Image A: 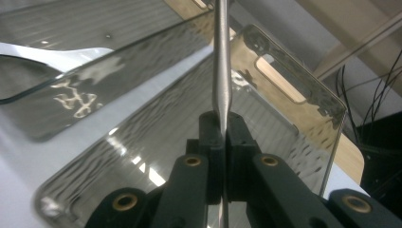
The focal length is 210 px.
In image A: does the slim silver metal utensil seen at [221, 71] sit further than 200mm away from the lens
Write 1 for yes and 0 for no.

0

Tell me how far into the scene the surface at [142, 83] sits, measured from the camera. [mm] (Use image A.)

241mm

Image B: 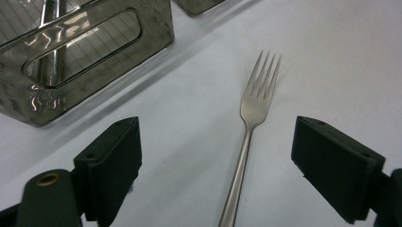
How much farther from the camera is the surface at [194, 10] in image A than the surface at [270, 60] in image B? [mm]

105mm

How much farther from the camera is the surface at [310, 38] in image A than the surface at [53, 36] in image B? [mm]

1522mm

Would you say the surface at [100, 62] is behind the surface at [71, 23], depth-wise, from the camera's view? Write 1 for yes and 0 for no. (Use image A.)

0

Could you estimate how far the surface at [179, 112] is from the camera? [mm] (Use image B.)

180mm

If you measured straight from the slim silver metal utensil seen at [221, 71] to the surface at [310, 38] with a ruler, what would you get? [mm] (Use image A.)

1873mm

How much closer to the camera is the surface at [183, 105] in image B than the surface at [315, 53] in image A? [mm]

1510mm

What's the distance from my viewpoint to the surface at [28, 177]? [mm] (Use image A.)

167mm

